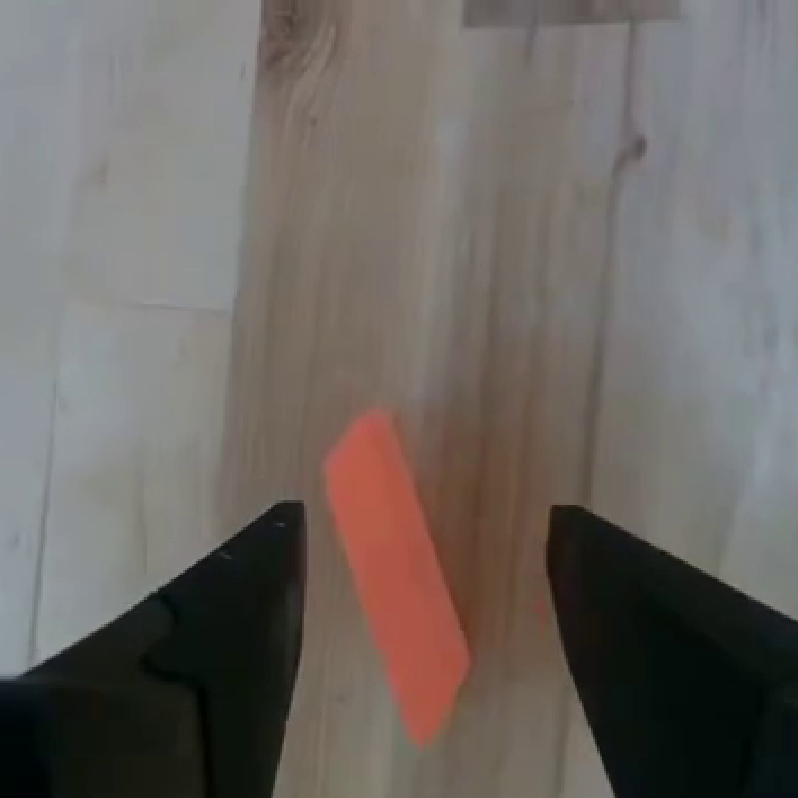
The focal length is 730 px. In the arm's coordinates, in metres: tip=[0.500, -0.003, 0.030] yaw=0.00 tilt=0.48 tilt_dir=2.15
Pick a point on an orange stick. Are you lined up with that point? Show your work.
Orange stick: at (395, 573)
Where the gripper would land: (464, 510)
Gap right in the image ≈ -0.014 m
Gap up in the image ≈ -0.014 m
Image right, in the arm's axes = (cos(yaw), sin(yaw)) = (cos(0.00), sin(0.00)) = (1.000, 0.000)
Image up, in the arm's axes = (-sin(yaw), cos(yaw)) = (0.000, 1.000)
Move = gap right × image right + gap up × image up = -0.014 × (1.000, 0.000) + (-0.014) × (0.000, 1.000) = (-0.014, -0.014) m
Target = tip + move = (0.500, -0.003) + (-0.014, -0.014) = (0.486, -0.017) m
Length of the move = √((-0.014)² + (-0.014)²) = 0.01980 m
Lined up (within 0.02 m)? 0.01980 < 0.02, so yes
